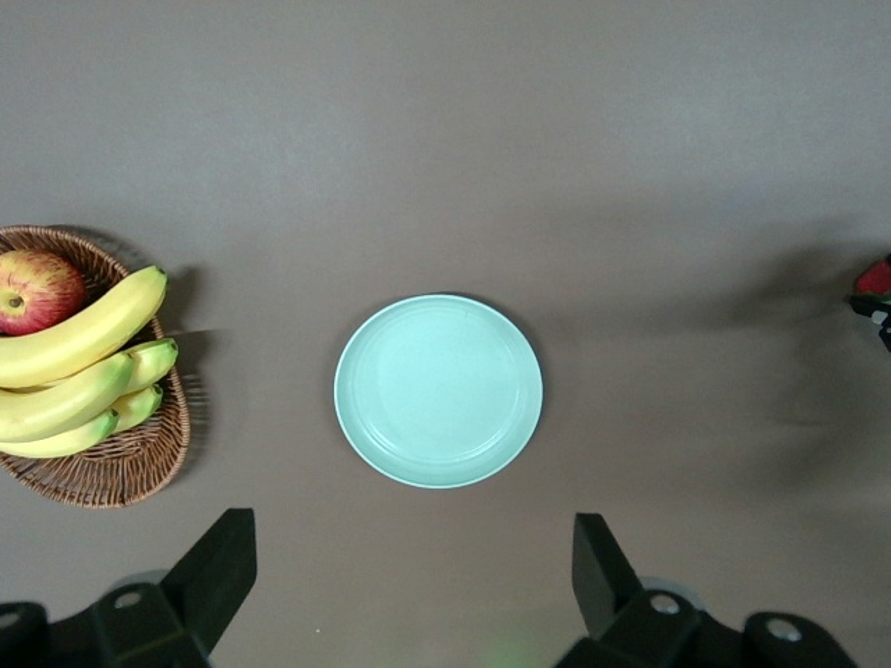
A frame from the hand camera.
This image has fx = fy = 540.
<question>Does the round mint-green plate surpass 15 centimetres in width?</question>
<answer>Yes.</answer>
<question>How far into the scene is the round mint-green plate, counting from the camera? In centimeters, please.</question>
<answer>Roughly 53.4 centimetres.</answer>
